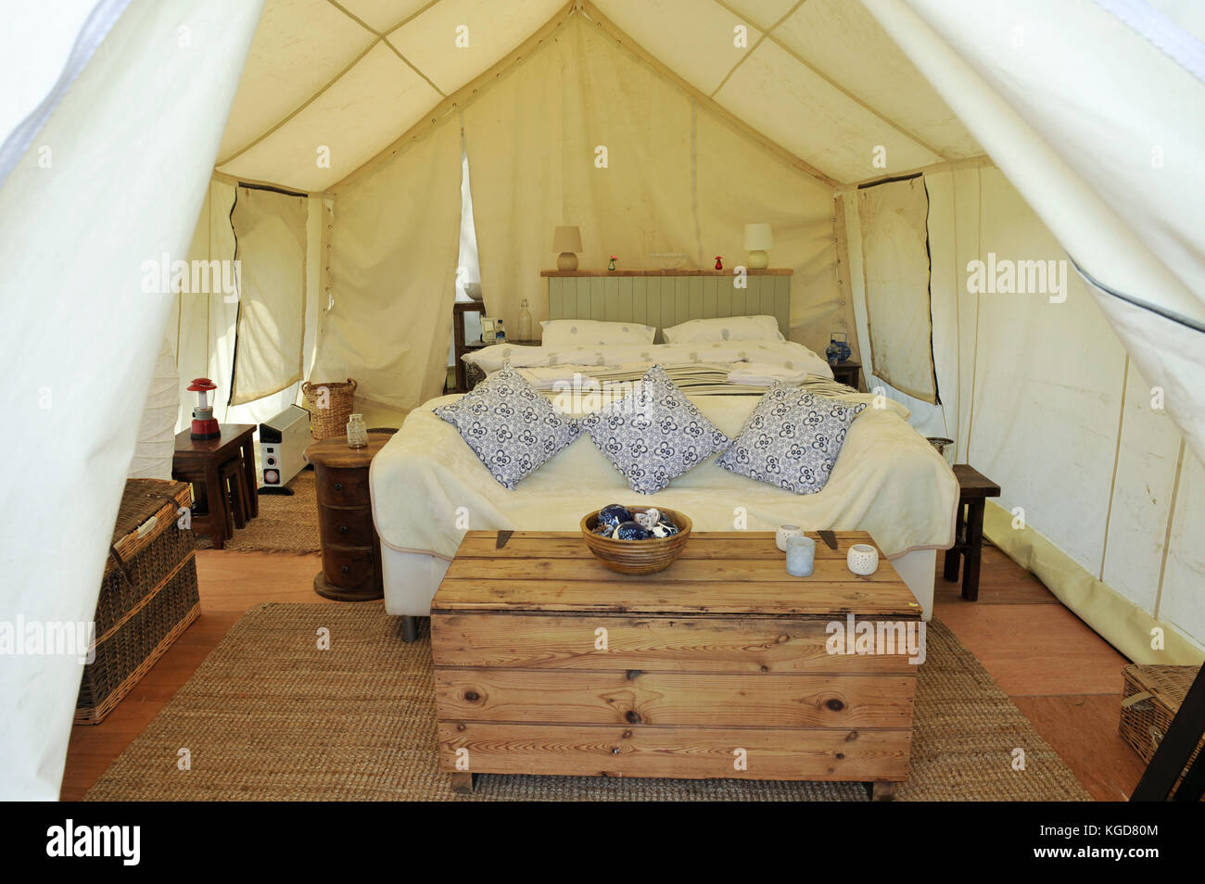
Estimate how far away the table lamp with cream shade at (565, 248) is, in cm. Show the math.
Edges: (567, 225), (567, 271)
Actual span ≈ 27.5 cm
Span in the image = 271 - 225 = 46 px
Focal length ≈ 820 px
Distance from the camera = focal length · actual span / span in the image = 820 · 27.5 / 46 = 490.2 cm
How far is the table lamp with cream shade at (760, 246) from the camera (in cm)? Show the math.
Edges: (758, 223), (758, 269)
Actual span ≈ 27.1 cm
Span in the image = 269 - 223 = 46 px
Distance from the camera = focal length · actual span / span in the image = 820 · 27.1 / 46 = 483.1 cm
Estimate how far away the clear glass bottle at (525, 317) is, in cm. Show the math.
Edges: (525, 298), (525, 341)
Actual span ≈ 27.8 cm
Span in the image = 341 - 298 = 43 px
Distance from the camera = focal length · actual span / span in the image = 820 · 27.8 / 43 = 530.1 cm
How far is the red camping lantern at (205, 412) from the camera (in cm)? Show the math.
Edges: (201, 377), (205, 439)
Actual span ≈ 28.0 cm
Span in the image = √((205 - 201)² + (439 - 377)²) = 62 px
Distance from the camera = focal length · actual span / span in the image = 820 · 28.0 / 62 = 370.3 cm
